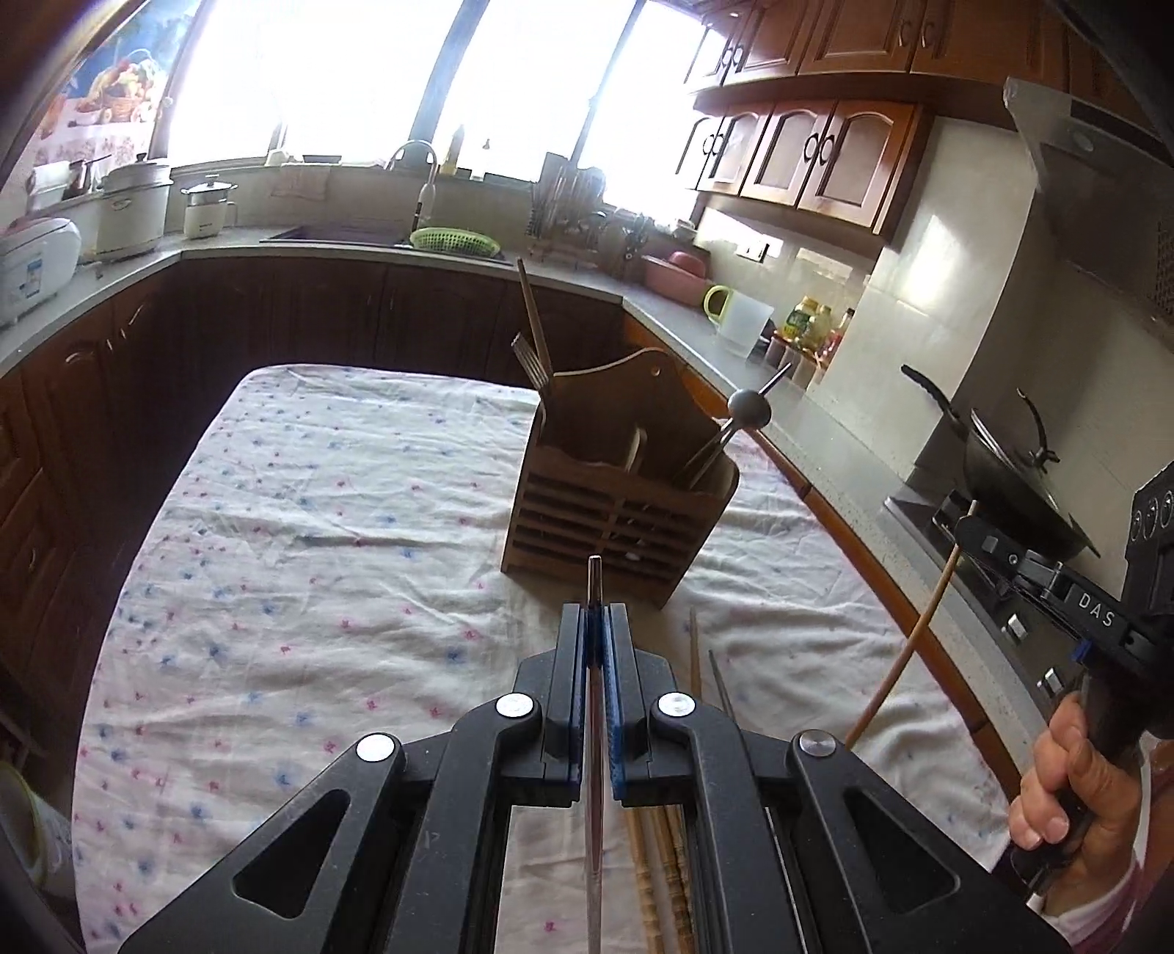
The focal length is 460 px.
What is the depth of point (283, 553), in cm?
30.7
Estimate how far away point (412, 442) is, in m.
0.479
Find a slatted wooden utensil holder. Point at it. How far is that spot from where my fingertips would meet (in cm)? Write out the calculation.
Where the fingertips would meet: at (589, 621), depth ~ 13.1 cm
Slatted wooden utensil holder: at (577, 501), depth ~ 33.4 cm
Ahead = object depth - fingertip depth = 33.4 - 13.1 = 20.3 cm
Right of the fingertips ~ -0.9 cm
Down from the fingertips ~ -3.5 cm
Distance = sqrt(ahead**2 + right**2 + down**2) = sqrt(20.3**2 + (-0.9)**2 + (-3.5)**2) = 20.6 cm
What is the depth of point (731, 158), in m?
1.330
